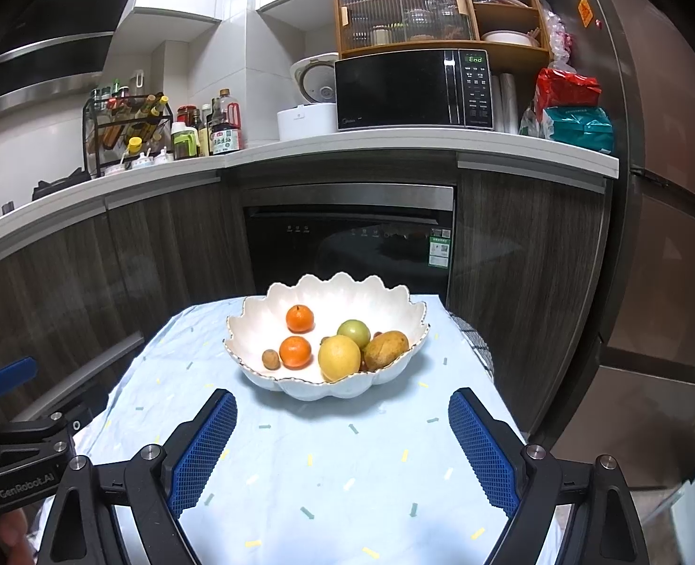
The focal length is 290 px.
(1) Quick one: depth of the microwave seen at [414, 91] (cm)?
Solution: 64.4 centimeters
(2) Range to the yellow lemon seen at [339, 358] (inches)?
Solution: 13.4 inches
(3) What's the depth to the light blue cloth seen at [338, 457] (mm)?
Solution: 258 millimeters
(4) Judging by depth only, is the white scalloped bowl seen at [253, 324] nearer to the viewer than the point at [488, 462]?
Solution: no
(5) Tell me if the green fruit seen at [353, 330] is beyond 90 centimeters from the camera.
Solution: no
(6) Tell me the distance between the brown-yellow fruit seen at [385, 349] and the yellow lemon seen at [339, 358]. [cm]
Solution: 5.9 centimeters
